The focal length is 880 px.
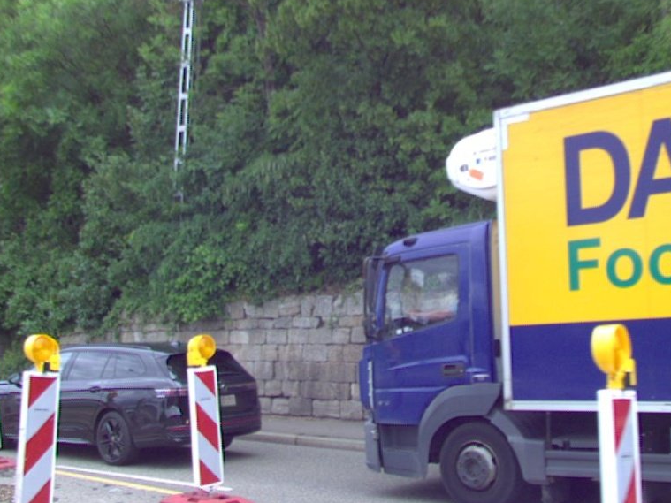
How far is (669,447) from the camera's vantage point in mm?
6698

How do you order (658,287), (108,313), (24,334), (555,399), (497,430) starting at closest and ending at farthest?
(658,287), (555,399), (497,430), (108,313), (24,334)

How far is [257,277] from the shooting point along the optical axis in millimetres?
15358

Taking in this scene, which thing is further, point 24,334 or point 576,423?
point 24,334

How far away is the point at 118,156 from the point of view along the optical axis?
20.9m

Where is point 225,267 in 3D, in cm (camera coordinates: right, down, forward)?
(-200, 29, 1610)

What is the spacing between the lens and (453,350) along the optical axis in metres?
7.75

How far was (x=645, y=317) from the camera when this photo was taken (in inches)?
257

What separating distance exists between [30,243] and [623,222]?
1668 cm

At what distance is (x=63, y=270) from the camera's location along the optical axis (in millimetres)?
19734

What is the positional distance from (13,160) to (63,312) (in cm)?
373

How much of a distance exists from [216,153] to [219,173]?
58 centimetres

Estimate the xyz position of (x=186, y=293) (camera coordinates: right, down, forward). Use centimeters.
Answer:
(-280, 78, 1653)

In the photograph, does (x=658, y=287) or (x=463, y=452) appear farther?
(x=463, y=452)

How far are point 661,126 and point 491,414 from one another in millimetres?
2645

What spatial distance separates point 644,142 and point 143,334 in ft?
41.6

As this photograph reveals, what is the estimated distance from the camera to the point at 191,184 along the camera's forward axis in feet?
54.8

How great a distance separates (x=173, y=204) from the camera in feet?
57.7

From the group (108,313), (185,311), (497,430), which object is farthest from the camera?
(108,313)

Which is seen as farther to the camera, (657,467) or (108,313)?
(108,313)

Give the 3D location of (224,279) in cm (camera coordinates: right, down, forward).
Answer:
(-198, 50, 1575)

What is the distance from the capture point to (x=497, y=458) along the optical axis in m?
7.41

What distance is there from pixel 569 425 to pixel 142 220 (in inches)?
487
